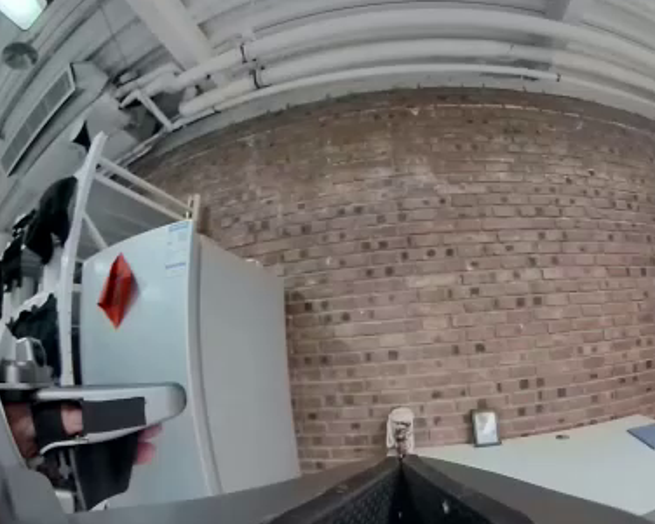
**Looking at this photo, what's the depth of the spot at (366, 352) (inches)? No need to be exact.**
39 in

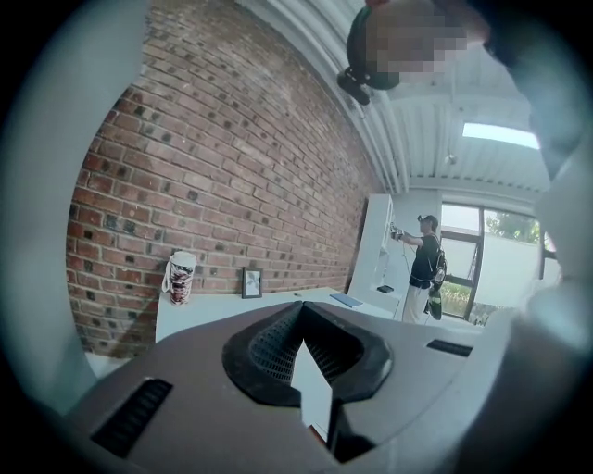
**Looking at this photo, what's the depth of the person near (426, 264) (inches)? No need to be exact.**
46 in

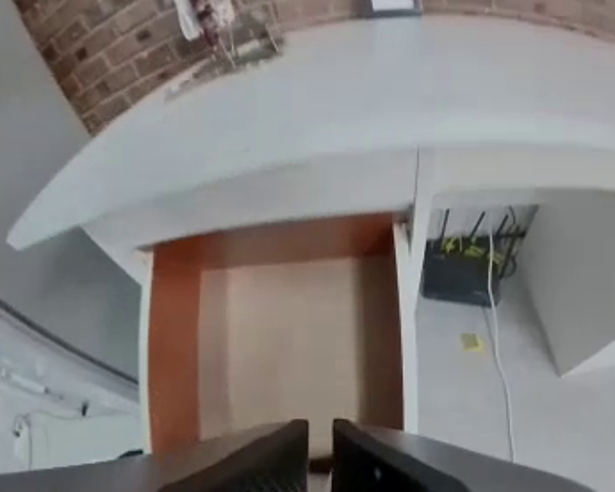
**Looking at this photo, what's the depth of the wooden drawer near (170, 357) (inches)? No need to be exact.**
11 in

